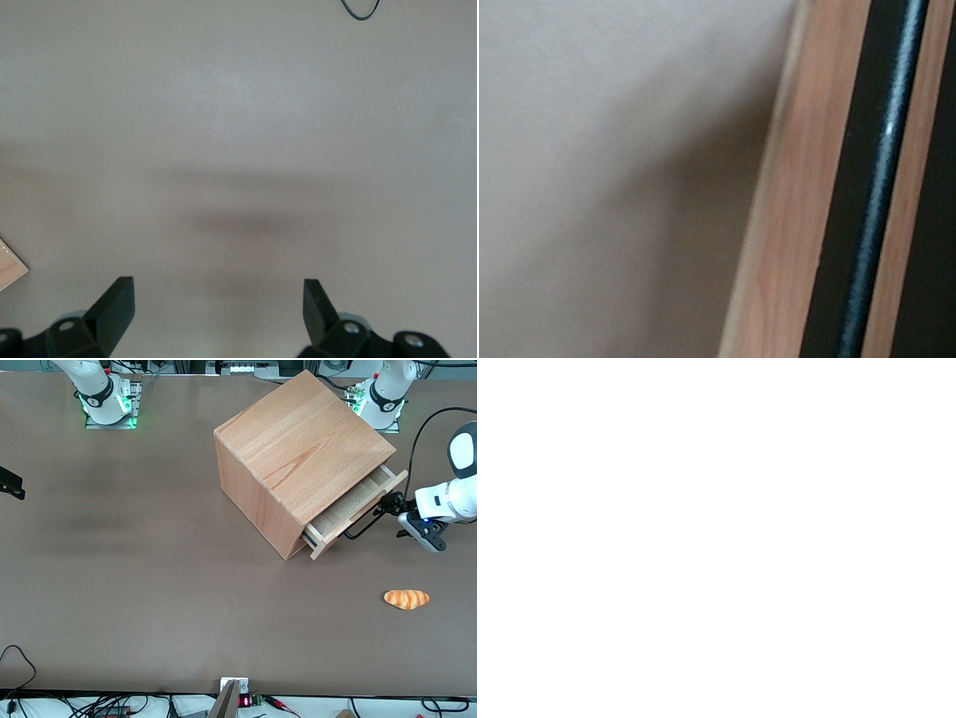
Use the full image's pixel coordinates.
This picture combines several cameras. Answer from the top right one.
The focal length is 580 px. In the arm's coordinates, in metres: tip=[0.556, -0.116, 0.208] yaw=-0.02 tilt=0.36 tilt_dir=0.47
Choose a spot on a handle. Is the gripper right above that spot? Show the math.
Handle: pixel (870, 179)
Going straight down, the gripper lands at: (559, 248)
Error right in the picture ~ 0.034 m
Error up in the picture ~ 0.047 m
Picture right, in the arm's axes = (cos(yaw), sin(yaw)) = (cos(-0.02), sin(-0.02)) = (1.000, -0.020)
Picture up, in the arm's axes = (-sin(yaw), cos(yaw)) = (0.020, 1.000)
Move = error right * picture right + error up * picture up = 0.034 * (1.000, -0.020) + 0.047 * (0.020, 1.000) = (0.035, 0.046) m
Target = tip + move = (0.556, -0.116) + (0.035, 0.046) = (0.591, -0.070) m
Distance to move = sqrt(0.035**2 + 0.046**2) = 0.058 m
Lined up (within 0.02 m)? 0.058 >= 0.02, so no
